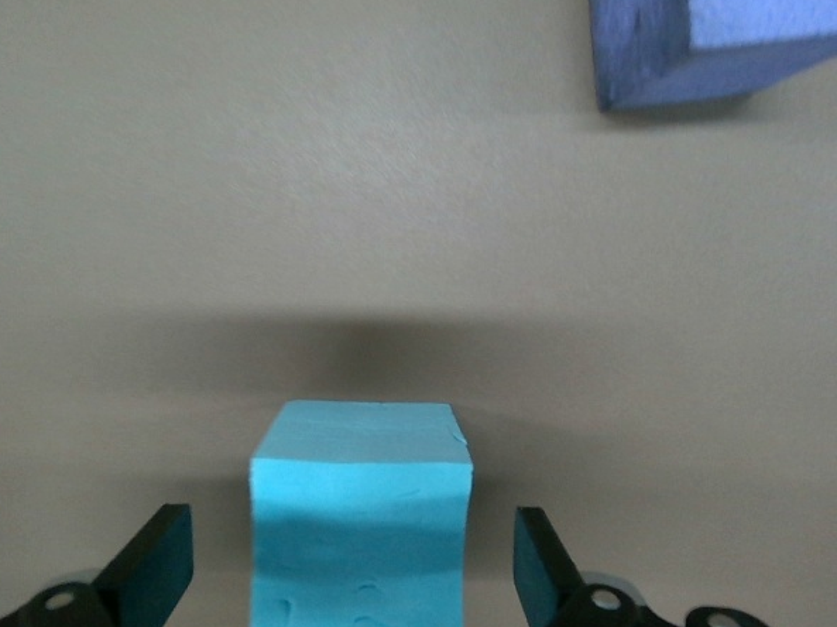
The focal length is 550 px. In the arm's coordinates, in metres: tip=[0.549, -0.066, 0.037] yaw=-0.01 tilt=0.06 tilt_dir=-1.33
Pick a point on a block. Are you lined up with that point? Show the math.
Block: at (359, 483)
Going straight down, the gripper lands at: (355, 519)
Error right in the picture ≈ 0.002 m
Error up in the picture ≈ 0.017 m
Picture right, in the arm's axes = (cos(yaw), sin(yaw)) = (cos(-0.01), sin(-0.01)) = (1.000, -0.010)
Picture up, in the arm's axes = (-sin(yaw), cos(yaw)) = (0.010, 1.000)
Move = error right * picture right + error up * picture up = 0.002 * (1.000, -0.010) + 0.017 * (0.010, 1.000) = (0.002, 0.017) m
New position = tip + move = (0.549, -0.066) + (0.002, 0.017) = (0.551, -0.049) m
Length of the move = sqrt(0.002^2 + 0.017^2) = 0.017 m
Lined up (within 0.02 m)? 0.017 < 0.02, so yes
